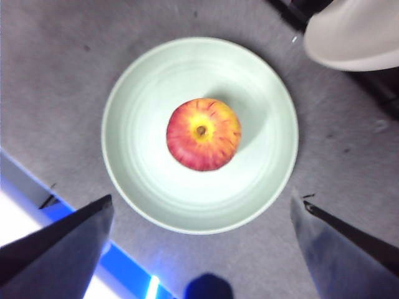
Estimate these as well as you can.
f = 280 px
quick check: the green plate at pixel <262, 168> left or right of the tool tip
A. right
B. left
A. right
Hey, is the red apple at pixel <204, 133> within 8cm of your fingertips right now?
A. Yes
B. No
B. No
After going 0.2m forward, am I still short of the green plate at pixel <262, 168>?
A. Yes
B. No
B. No
